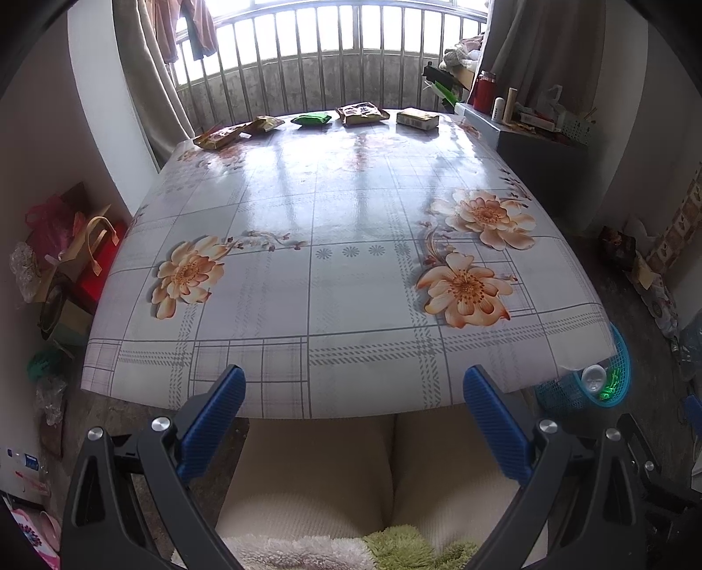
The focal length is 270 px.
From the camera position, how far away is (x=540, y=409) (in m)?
0.552

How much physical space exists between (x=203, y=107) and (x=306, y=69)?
897 millimetres

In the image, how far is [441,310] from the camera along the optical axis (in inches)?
8.28

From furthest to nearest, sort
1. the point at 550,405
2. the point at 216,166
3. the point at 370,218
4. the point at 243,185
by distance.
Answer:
1. the point at 550,405
2. the point at 216,166
3. the point at 243,185
4. the point at 370,218

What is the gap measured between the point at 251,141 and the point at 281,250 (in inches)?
14.23

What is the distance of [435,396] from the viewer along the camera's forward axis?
0.573 feet

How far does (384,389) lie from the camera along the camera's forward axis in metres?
0.179

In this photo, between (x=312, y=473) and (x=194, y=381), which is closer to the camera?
(x=194, y=381)

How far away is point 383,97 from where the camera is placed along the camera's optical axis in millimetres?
1687

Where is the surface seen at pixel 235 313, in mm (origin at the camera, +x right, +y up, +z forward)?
(-99, -16, 216)

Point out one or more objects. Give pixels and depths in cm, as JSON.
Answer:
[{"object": "table", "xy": [351, 307], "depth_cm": 21.6}]

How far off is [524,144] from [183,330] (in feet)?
3.629

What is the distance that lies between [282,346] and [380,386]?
0.256ft

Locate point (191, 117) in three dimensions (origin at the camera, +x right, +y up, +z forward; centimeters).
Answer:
(-134.8, 150.2, 160.0)

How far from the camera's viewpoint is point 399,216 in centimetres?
28.3

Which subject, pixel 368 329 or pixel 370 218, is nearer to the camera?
pixel 368 329

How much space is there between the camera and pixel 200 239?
278 millimetres

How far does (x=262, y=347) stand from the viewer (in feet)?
0.646
